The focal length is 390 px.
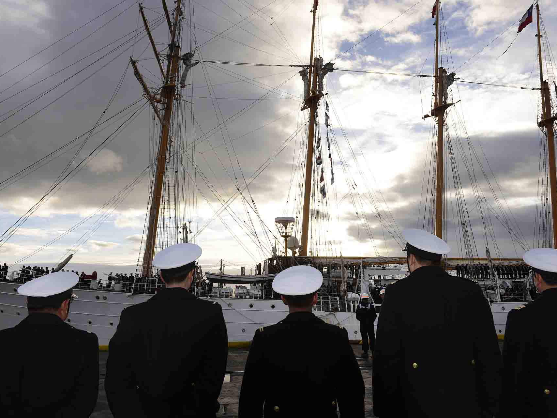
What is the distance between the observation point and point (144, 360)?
309 cm

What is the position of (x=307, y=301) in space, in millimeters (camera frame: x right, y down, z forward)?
(232, 738, 3108)

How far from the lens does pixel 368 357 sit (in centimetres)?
1405

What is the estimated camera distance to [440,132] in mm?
35998

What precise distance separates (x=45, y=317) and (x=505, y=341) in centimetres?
390

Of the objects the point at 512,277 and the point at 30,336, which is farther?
the point at 512,277

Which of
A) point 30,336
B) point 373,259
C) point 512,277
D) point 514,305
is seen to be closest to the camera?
point 30,336

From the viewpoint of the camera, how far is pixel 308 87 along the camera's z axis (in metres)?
34.3

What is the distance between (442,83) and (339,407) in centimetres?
3940

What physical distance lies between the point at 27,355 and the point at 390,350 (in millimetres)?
2759

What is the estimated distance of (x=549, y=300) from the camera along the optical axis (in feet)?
11.0

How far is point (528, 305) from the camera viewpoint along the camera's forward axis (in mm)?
3448

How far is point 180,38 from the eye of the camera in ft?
98.2

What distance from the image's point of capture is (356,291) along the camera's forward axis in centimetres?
2591

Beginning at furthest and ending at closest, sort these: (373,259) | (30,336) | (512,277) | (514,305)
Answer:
1. (512,277)
2. (373,259)
3. (514,305)
4. (30,336)

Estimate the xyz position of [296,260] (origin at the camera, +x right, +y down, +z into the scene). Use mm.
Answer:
(1318, 3701, 28074)

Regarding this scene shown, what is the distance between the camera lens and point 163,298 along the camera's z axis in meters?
3.26

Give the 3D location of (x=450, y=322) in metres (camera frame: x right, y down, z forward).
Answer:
(1.33, 0.88, 2.99)

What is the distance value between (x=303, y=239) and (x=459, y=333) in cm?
2712

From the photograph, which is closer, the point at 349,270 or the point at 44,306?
the point at 44,306

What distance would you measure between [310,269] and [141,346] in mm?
1524

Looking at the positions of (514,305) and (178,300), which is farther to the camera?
(514,305)

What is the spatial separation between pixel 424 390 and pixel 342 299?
22495mm
